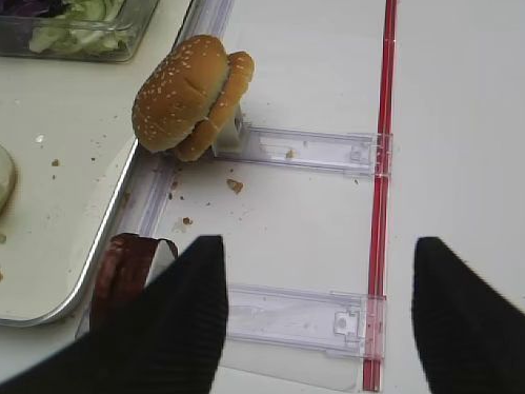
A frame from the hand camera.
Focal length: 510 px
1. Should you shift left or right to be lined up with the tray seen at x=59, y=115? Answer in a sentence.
To line up with the tray seen at x=59, y=115, the gripper must shift left.
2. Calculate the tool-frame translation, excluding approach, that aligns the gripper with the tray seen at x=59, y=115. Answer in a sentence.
The alignment correction needed for the tray seen at x=59, y=115 in gripper coordinates is 21.4 centimetres to the left and 6.9 centimetres down.
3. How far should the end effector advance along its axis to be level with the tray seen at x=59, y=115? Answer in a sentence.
Along where the gripper points, the separation between its tips and the tray seen at x=59, y=115 is 30.5 centimetres.
